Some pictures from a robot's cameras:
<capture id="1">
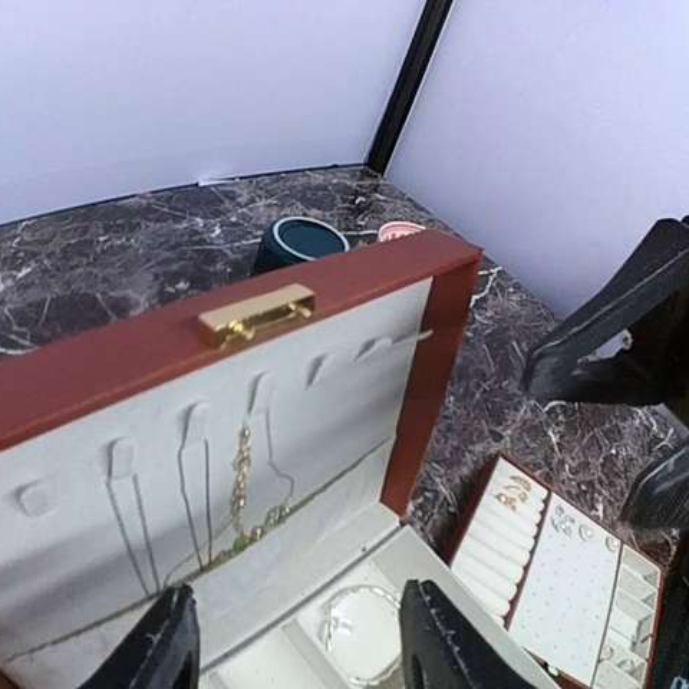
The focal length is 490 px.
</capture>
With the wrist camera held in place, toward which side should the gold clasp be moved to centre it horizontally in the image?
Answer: right
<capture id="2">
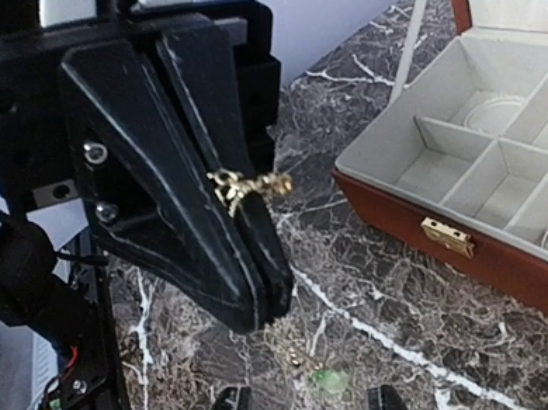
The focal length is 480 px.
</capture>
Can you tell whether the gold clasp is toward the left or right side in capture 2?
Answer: right
